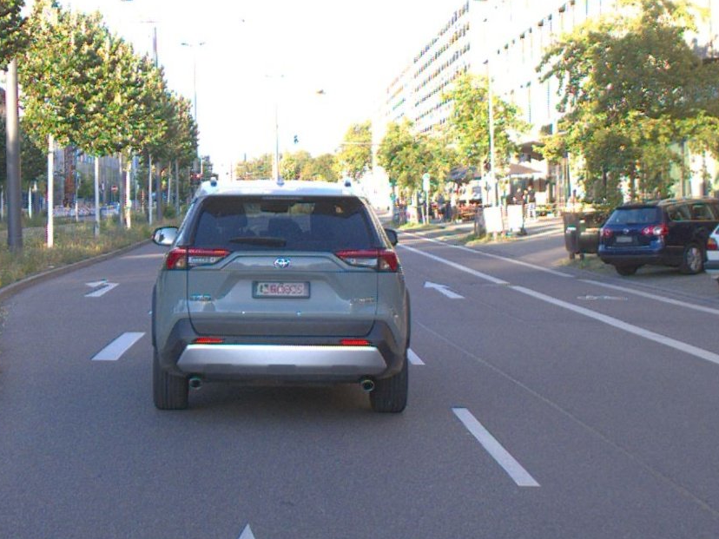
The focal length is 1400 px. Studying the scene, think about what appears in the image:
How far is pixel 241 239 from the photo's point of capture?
35.8 feet

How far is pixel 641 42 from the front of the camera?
34.0m

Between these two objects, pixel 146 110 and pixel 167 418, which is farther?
pixel 146 110

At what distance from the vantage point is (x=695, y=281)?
1087 inches

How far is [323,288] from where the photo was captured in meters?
8.94

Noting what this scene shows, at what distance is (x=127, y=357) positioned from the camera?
46.5ft

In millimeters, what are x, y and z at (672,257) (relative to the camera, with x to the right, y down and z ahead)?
(6230, -260, 29083)

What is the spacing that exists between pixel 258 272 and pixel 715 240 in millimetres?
16145

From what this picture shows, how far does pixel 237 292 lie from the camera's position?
29.2ft

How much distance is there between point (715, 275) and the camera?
2371cm

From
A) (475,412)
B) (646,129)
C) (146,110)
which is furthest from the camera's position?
(146,110)

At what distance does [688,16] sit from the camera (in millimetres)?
34287

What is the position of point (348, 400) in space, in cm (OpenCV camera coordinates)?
(-8, 81, 927)

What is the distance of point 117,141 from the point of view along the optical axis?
46171mm

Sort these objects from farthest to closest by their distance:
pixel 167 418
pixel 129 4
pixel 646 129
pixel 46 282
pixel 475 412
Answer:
pixel 129 4, pixel 646 129, pixel 46 282, pixel 475 412, pixel 167 418

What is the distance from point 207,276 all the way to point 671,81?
1008 inches

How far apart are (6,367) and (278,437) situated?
15.0 feet

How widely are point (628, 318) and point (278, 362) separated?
38.3 feet

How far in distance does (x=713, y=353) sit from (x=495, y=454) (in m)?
7.00

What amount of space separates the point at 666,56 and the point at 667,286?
306 inches

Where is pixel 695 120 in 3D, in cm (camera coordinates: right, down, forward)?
(769, -330, 3330)

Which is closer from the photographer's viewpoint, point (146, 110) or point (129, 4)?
point (129, 4)
